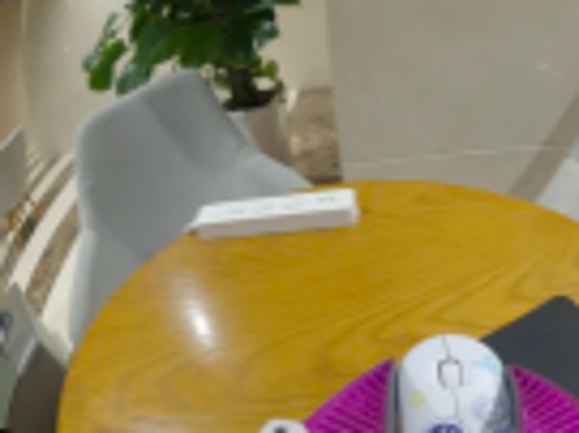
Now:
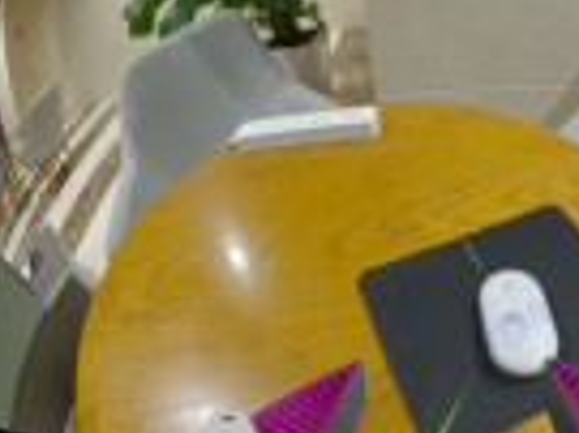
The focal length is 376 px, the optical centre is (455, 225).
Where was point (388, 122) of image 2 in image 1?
[366, 206]
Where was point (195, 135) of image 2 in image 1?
[153, 205]
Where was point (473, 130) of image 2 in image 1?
[462, 212]
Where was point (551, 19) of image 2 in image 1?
[522, 77]
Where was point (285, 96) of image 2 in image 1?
[246, 166]
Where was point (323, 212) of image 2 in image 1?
[306, 319]
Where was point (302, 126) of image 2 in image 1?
[271, 212]
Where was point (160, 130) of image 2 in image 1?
[119, 199]
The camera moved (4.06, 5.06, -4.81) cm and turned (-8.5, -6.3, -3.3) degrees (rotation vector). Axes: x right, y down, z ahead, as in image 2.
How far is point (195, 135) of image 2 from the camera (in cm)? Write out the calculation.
In image 1: (153, 205)
Lens distortion: too large to triangulate
Depth by eye ≈ 90.5 cm
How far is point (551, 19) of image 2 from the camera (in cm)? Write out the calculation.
In image 1: (522, 77)
Lens distortion: too large to triangulate
Depth by eye ≈ 87.6 cm
